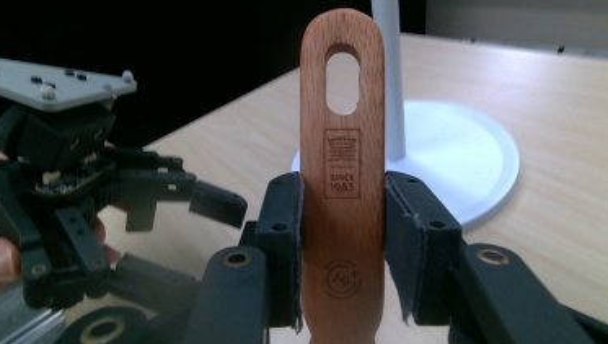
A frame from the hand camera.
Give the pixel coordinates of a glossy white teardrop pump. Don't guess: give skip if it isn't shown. skip
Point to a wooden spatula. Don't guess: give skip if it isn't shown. x=341, y=149
